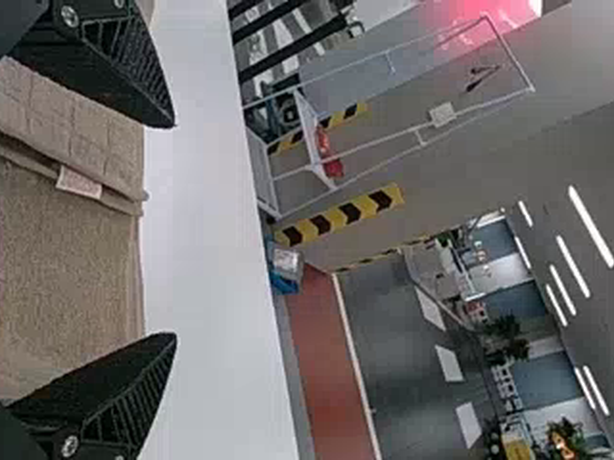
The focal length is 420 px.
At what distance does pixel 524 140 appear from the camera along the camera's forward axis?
2.02m

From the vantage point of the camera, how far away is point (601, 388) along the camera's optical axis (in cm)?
955.8

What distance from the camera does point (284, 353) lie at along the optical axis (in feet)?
7.02

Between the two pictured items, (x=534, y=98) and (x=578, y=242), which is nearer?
(x=534, y=98)

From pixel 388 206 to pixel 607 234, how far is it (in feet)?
14.77

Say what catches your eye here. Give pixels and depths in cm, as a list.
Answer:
- pale label (79, 183): 28.4 cm

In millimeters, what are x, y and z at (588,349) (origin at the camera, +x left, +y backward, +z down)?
(-6724, -9400, 2876)

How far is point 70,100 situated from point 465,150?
6.977 feet

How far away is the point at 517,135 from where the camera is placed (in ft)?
6.70

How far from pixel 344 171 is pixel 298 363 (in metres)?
1.10

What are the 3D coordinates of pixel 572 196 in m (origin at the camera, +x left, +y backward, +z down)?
(-3.988, -5.919, -0.504)

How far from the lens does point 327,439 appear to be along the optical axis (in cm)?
222.7

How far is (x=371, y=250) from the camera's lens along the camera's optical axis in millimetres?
2878

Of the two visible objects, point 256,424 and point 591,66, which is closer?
point 256,424

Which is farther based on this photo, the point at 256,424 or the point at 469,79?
the point at 469,79

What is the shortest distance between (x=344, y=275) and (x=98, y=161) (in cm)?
332.0

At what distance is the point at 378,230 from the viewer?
103.37 inches

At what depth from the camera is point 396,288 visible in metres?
5.36
